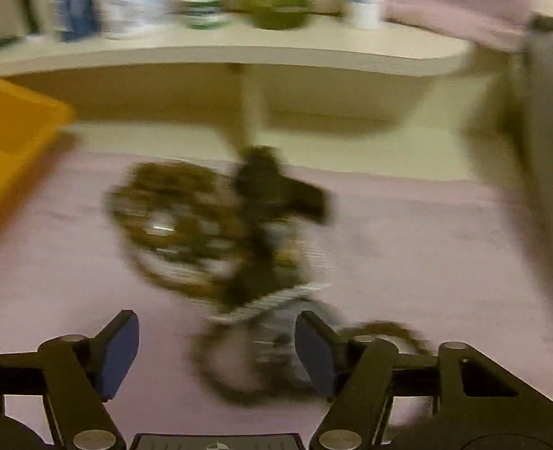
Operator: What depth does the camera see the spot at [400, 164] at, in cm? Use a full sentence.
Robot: Relative to the camera, the spot at [400, 164] sits at a depth of 33.5 centimetres.
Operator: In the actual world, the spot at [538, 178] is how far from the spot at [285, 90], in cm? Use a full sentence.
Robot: In the real scene, the spot at [538, 178] and the spot at [285, 90] are separated by 23.9 centimetres, point to point.
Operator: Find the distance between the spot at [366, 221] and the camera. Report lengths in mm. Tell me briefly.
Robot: The spot at [366, 221] sits 281 millimetres from the camera.
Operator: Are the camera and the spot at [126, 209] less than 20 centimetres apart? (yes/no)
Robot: no
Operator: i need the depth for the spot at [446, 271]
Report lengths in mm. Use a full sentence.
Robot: Along the camera's viewing axis, the spot at [446, 271] is 249 millimetres out.
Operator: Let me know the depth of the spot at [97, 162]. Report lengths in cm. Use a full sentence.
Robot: The camera sees the spot at [97, 162] at a depth of 34.0 centimetres.
